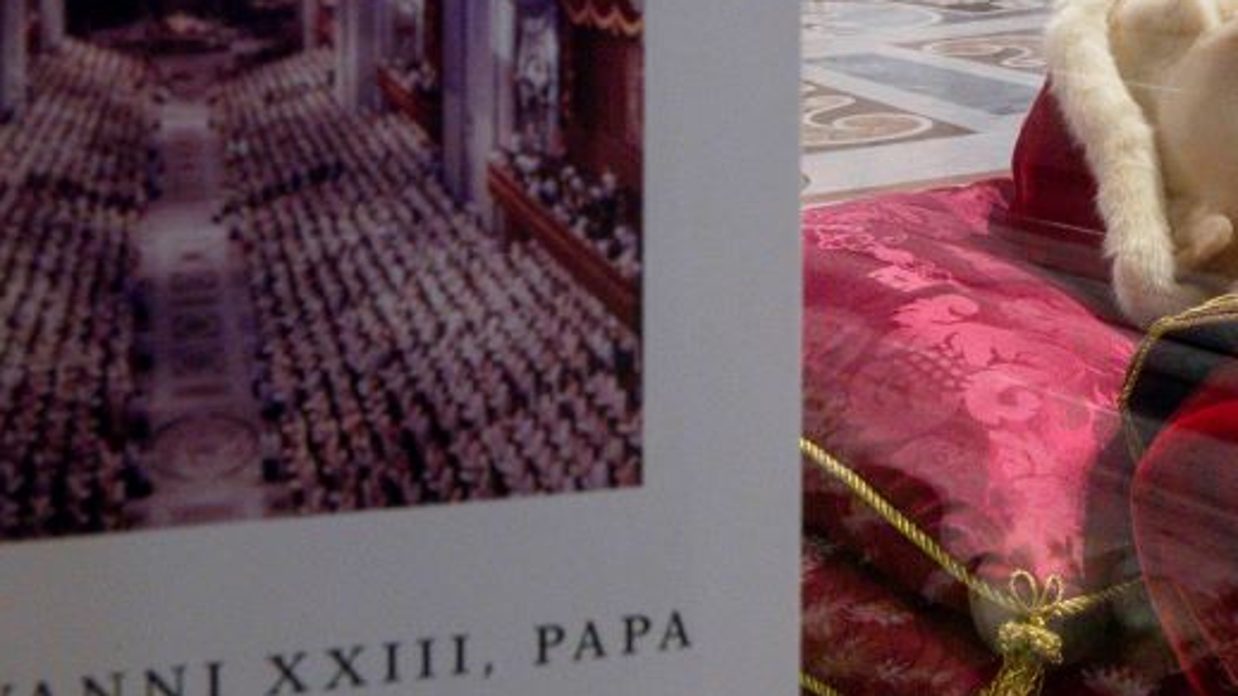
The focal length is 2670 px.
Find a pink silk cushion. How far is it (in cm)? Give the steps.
Position in the image: (957, 393)
Endpoints: (861, 202), (1071, 584)
Size in the image = sqrt((1071 - 861)^2 + (584 - 202)^2) = 436 px
Actual size: about 20.0 cm
Depth = focal length * actual size / size in the image = 2670 * 20.0 / 436 = 122.5 cm
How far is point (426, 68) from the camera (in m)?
0.538
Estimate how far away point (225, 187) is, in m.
0.528
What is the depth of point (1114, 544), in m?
1.099
